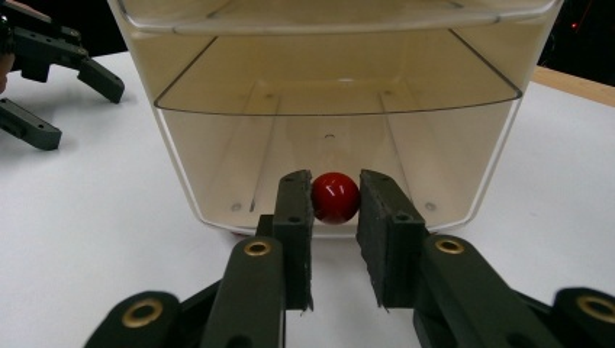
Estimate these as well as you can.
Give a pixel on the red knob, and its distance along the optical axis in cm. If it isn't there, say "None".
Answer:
(334, 197), 9.5 centimeters
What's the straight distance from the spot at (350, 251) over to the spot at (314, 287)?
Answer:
2.6 centimeters
